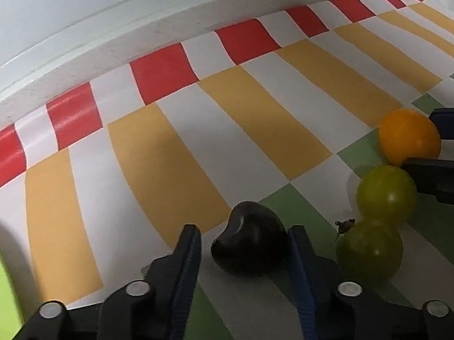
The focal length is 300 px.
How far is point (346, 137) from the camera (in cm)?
16.7
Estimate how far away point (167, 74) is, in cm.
21.4
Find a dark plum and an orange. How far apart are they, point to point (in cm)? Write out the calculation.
Dark plum: pixel (249, 244), depth ≈ 10.7 cm
Orange: pixel (409, 136), depth ≈ 13.1 cm
Difference in the image plane ≈ 9.1 cm
Depth difference = 13.1 - 10.7 = 2.4 cm
Total distance = sqrt(difference in the image plane^2 + depth difference^2) = sqrt(9.1^2 + 2.4^2) = 9.4 cm
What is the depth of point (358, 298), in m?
0.069
